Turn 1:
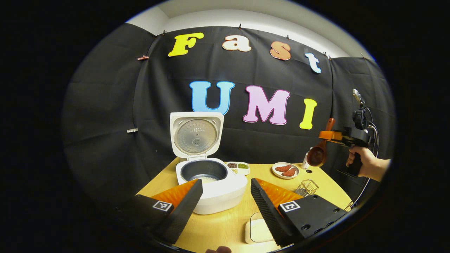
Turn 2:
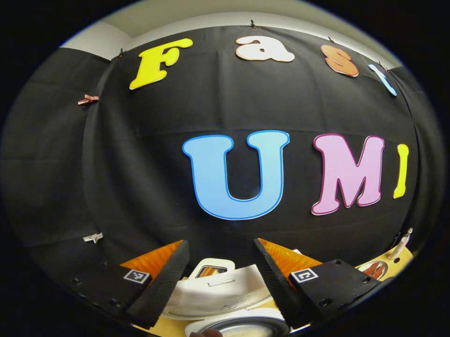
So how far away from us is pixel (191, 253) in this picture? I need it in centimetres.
46.7

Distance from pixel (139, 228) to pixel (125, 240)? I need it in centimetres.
12.9

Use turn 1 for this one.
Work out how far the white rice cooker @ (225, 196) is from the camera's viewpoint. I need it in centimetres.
29.7

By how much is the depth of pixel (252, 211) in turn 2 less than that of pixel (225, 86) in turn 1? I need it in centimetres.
32.9

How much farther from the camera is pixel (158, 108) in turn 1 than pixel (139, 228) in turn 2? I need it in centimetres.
30.3

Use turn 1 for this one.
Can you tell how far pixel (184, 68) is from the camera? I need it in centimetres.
73.0

